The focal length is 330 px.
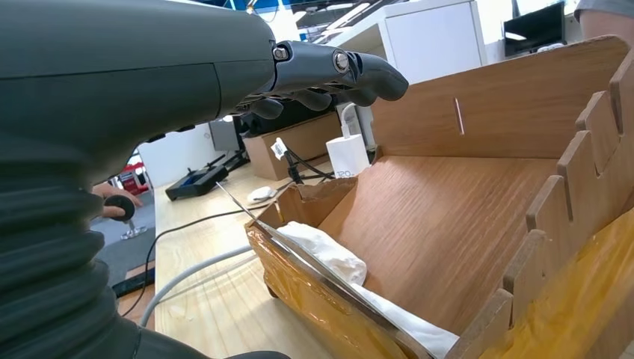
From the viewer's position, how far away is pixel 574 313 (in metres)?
0.133
